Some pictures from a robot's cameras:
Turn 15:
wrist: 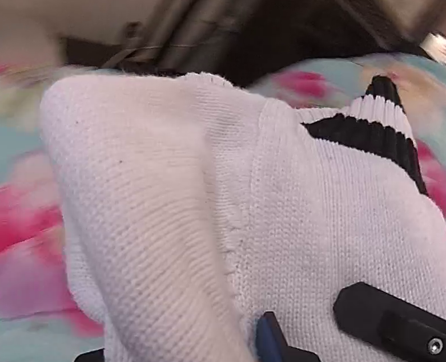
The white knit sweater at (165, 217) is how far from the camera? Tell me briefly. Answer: I'd say 0.083 m.
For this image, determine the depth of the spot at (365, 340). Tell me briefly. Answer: The spot at (365, 340) sits about 0.101 m away.
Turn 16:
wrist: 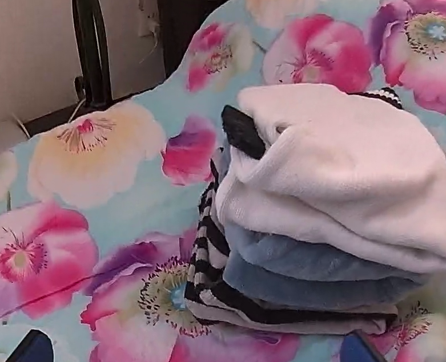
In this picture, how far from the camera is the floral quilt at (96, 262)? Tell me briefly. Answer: It's roughly 0.398 m from the lens.
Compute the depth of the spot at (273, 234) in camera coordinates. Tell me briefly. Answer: It's about 0.231 m away.
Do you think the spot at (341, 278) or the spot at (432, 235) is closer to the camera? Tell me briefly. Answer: The spot at (432, 235) is the nearer one.
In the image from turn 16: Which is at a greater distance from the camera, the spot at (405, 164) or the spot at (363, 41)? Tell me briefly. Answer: The more distant is the spot at (363, 41).
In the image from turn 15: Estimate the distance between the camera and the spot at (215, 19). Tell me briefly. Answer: About 0.960 m from the camera.
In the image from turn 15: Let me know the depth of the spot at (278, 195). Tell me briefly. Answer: The camera is 0.120 m from the spot at (278, 195).
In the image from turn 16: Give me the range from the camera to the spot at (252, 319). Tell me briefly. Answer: 0.283 m.
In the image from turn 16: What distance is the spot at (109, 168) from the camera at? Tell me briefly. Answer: About 0.525 m.
